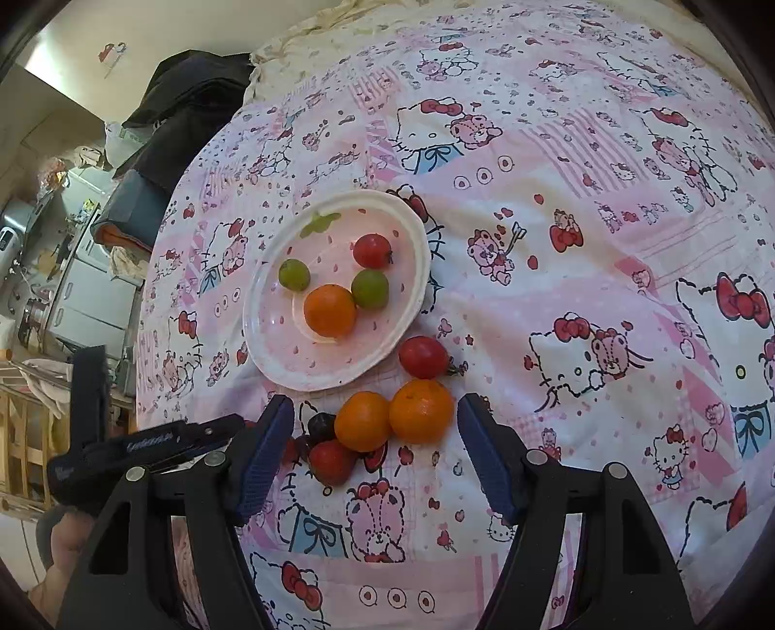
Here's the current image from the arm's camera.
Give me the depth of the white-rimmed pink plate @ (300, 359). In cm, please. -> It's 26 centimetres away.
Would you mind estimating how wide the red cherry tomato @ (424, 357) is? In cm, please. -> Close to 3 centimetres.
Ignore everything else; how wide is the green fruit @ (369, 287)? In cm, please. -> Just about 3 centimetres.
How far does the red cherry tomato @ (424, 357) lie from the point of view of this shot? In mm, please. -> I'd say 192 millimetres.
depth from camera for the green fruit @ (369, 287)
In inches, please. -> It's roughly 9 inches from the lens.
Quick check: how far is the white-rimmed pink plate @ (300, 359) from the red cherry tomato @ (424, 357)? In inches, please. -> About 5 inches.
